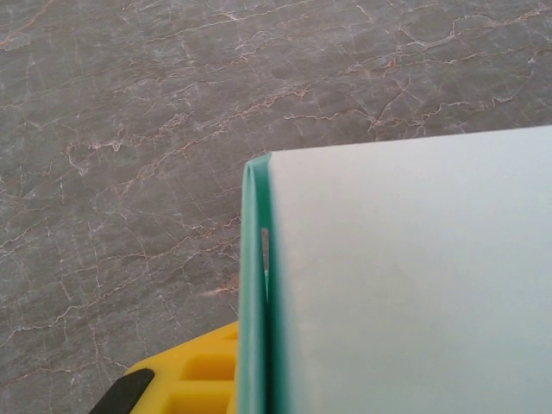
**Question:** Tell me the distance from the camera to the spot at [420, 43]. Use cm. No need to be exact. Write numbers in words.
**Answer:** Twenty-four centimetres.

**Question:** how far apart the spot at [468, 109] and the spot at [149, 53]
Use cm. No need to be exact. Write numbers in words.
**Answer:** Twenty-three centimetres.

**Question:** how far away is the spot at [468, 109] from the camera in this shot
Use cm. No need to be exact. Write numbers in words.
**Answer:** Twenty-two centimetres.

**Question:** Which has the lower depth value, the spot at [99, 272] or the spot at [44, 158]?
**Answer:** The spot at [99, 272].

**Question:** How much further from the camera does the spot at [149, 53] appear to be than the spot at [37, 216] (cm)? No need to be exact. Write numbers in words.
**Answer:** Five centimetres.

**Question:** Range to the spot at [335, 108] (cm)? No need to be exact. Write numbers in words.
**Answer:** Twenty-two centimetres.

